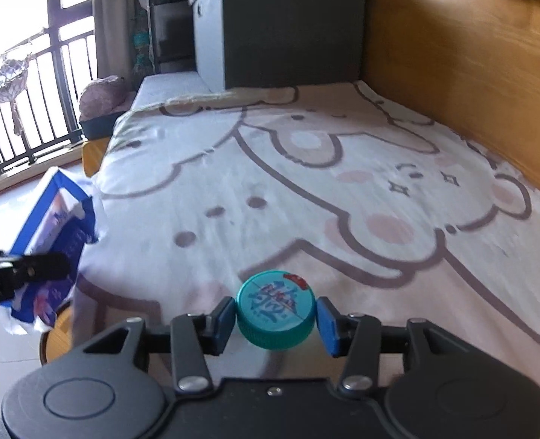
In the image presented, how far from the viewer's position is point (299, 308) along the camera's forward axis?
13.1 cm

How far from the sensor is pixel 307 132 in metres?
0.43

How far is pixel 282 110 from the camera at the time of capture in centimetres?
52.0

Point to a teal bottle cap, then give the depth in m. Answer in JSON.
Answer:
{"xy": [276, 313], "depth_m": 0.130}

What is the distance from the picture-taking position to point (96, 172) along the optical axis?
4.164 ft

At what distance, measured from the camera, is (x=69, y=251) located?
0.557 feet

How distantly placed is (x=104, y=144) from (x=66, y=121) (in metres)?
0.82

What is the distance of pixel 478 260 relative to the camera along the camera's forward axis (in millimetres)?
213

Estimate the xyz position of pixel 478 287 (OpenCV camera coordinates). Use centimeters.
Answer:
(18.1, 5.6, 18.9)

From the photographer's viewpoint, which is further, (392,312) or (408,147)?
(408,147)

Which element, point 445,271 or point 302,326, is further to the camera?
point 445,271

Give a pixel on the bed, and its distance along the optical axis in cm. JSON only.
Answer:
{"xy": [310, 183], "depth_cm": 31.4}

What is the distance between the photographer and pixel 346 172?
0.33 m

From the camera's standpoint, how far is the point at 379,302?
189mm

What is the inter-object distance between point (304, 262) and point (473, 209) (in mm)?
231

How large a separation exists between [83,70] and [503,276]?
2.23 metres

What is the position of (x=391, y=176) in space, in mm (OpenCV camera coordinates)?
(153, -56, 329)

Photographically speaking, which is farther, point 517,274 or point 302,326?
point 517,274

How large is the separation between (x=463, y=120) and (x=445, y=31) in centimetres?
18.4
